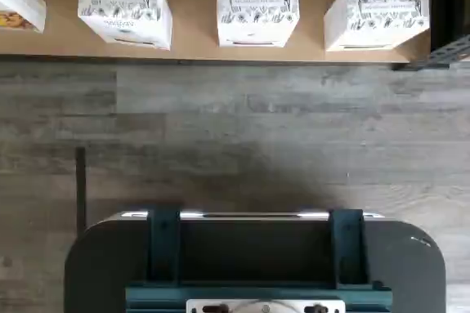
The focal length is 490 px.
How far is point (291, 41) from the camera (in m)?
0.904
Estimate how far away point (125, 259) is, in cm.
64.9
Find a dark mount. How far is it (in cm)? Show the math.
Pixel: (257, 269)
Endpoints: (64, 269), (445, 269)
Apparent span = 445 − 64 = 381 px
True span ≈ 49.9 cm
Distance from the camera = focal length × true span ÷ apparent span = 490 × 49.9 ÷ 381 = 64.2 cm
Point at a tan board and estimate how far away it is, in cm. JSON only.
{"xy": [192, 38], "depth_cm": 91.2}
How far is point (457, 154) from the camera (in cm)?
96.8
